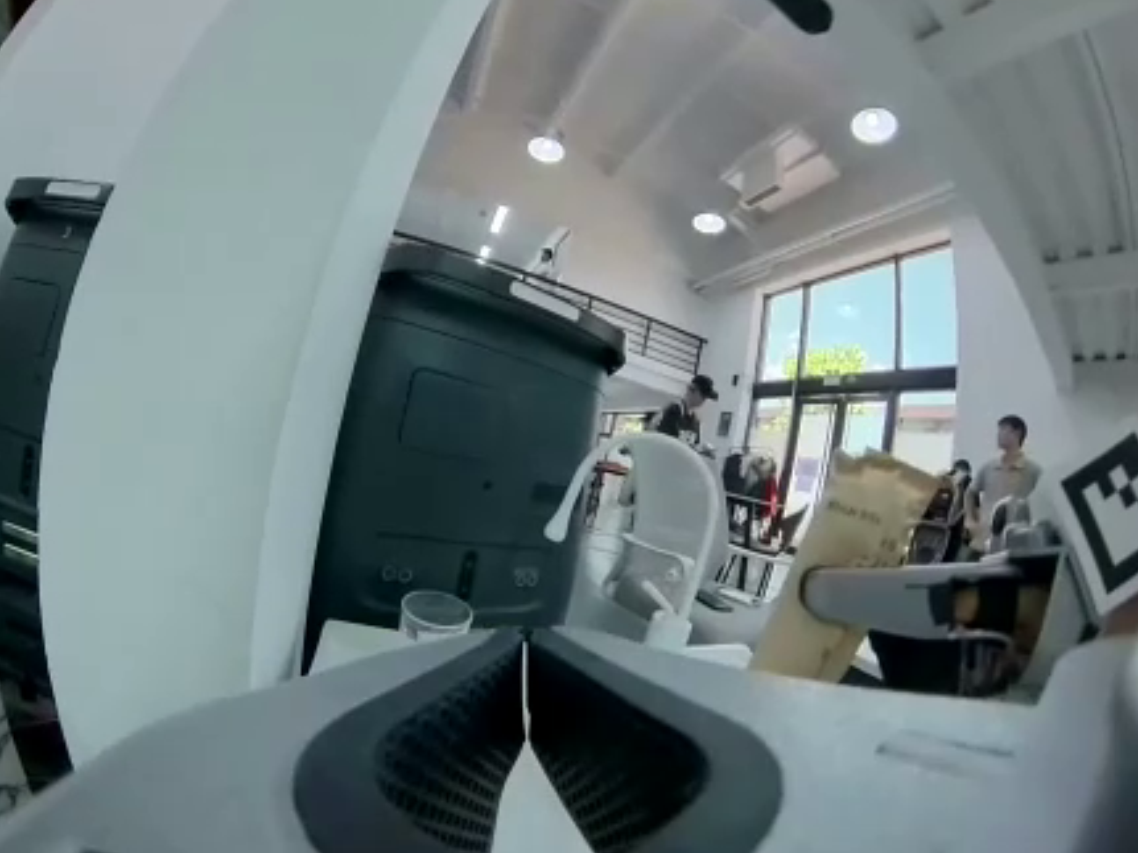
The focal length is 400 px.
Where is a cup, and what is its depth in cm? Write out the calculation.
Location: (431, 614)
Edge pixels: (402, 616), (471, 616)
Apparent size = 471 - 402 = 69 px
True size ≈ 7.8 cm
Distance = focal length × true size / apparent size = 400 × 7.8 / 69 = 45.2 cm
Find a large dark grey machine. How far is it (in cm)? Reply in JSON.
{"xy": [479, 376], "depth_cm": 62.5}
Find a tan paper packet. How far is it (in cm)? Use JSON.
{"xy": [872, 503], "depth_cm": 17.4}
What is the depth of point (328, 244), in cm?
26.5
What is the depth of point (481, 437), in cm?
63.4
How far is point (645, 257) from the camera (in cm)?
631.9
